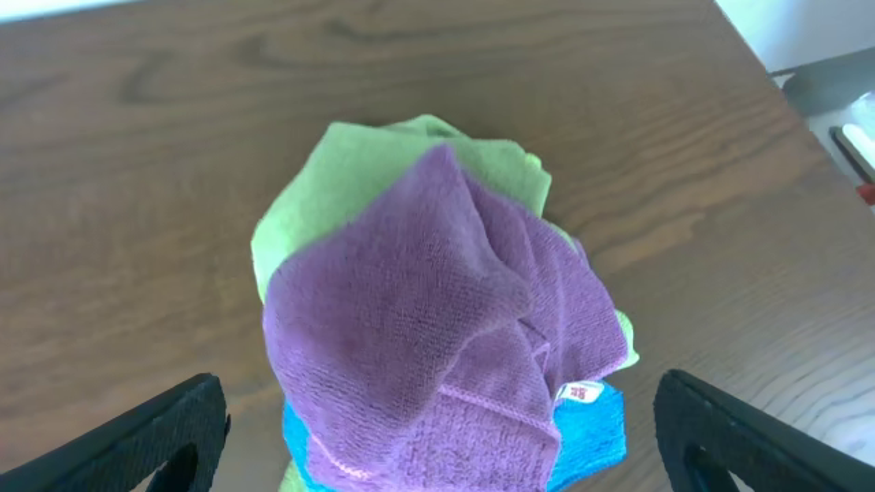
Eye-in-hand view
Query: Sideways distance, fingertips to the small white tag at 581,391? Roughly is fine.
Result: right: 0.07 meters
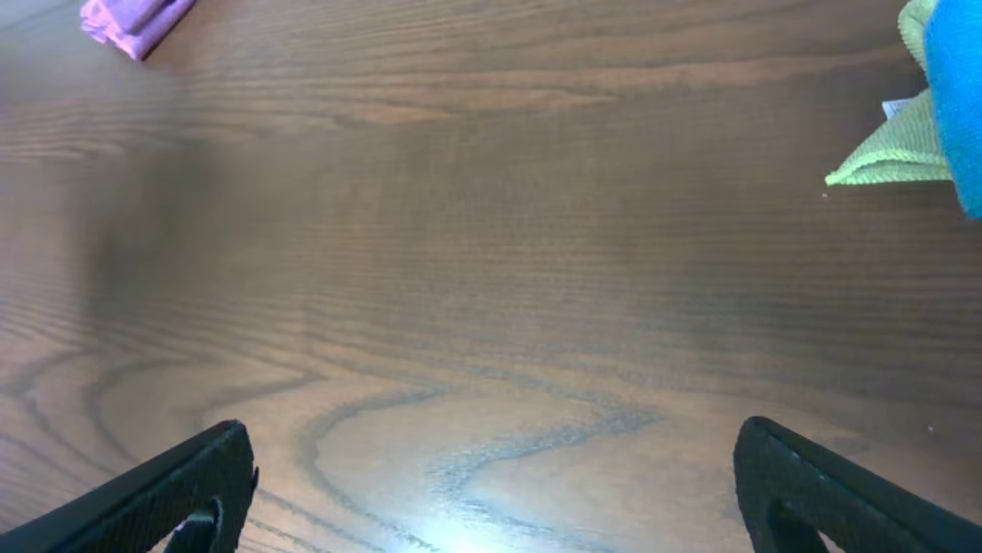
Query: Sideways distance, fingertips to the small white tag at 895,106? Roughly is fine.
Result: right: 0.19 meters
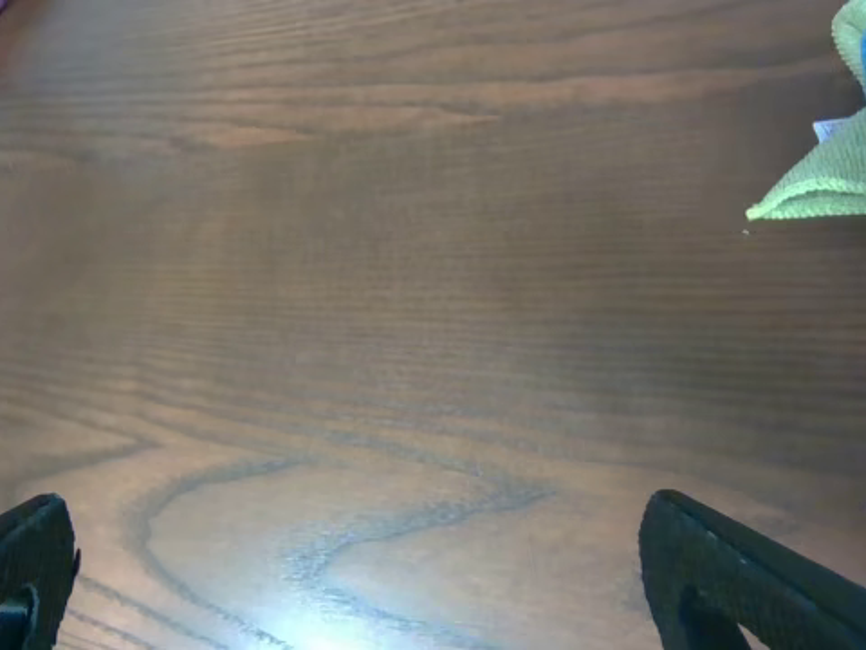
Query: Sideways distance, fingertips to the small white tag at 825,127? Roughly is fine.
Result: right: 0.19 meters
